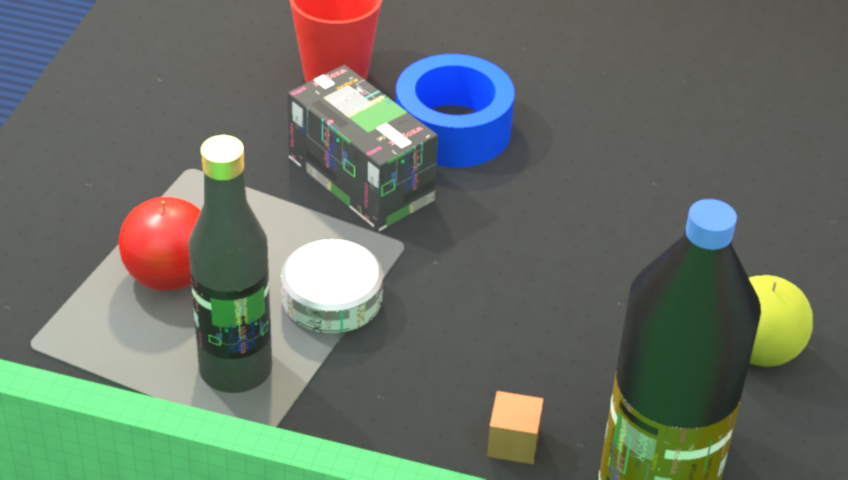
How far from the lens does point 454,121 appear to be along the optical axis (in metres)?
1.552

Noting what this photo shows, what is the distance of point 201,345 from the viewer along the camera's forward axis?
1341mm

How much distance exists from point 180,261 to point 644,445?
1.435 ft

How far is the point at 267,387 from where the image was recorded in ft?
4.488

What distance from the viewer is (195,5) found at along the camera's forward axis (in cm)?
175.2

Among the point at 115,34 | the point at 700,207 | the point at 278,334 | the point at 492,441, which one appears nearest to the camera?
the point at 700,207

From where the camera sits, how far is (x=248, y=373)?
135.1cm

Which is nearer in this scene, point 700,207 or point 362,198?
point 700,207

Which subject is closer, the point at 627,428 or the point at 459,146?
the point at 627,428

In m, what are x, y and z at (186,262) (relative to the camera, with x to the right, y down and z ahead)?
(-0.197, 0.019, 1.402)

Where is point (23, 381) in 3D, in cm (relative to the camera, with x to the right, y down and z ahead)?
(-20.1, 7.1, 85.1)

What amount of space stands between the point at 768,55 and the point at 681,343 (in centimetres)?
69.9

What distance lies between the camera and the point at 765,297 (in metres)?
1.368

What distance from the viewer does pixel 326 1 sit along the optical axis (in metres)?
1.653

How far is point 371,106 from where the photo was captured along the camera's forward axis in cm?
151.6

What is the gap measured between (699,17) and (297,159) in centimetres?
47.7

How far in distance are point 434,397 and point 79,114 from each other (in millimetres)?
485
